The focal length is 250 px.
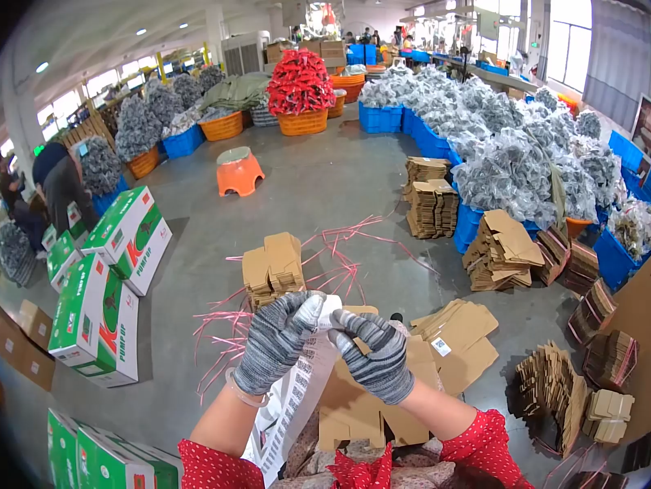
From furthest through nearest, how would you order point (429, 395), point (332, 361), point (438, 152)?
point (438, 152) → point (332, 361) → point (429, 395)

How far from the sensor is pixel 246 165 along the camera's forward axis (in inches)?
63.77

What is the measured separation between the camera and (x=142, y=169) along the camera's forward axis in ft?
6.737

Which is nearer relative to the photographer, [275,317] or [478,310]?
[275,317]

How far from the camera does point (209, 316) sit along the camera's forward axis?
3.508 feet

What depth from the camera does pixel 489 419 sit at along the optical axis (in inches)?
9.99

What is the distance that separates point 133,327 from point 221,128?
84.38 inches

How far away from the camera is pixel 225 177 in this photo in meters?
1.660

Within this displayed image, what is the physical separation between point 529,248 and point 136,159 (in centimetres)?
323.2

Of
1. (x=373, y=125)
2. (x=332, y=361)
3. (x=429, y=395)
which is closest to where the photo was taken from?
(x=429, y=395)

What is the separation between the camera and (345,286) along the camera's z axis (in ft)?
3.747

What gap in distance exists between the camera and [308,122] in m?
2.247

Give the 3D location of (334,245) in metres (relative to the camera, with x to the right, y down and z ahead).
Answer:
(0.047, 0.003, 1.313)

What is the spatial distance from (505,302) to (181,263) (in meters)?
1.752

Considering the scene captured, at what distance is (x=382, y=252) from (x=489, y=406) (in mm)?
891

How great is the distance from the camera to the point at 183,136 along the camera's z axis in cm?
227.5

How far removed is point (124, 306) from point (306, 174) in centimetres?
151.9

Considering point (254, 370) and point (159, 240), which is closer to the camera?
point (254, 370)

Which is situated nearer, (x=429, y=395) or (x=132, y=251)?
(x=429, y=395)

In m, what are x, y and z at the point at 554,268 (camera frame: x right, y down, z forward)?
(1.109, 0.121, 0.837)

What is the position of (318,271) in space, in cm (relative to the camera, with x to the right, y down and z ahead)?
(-3.7, 13.1, 121.3)

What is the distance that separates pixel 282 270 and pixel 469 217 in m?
0.889

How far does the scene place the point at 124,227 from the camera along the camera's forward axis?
101.8cm
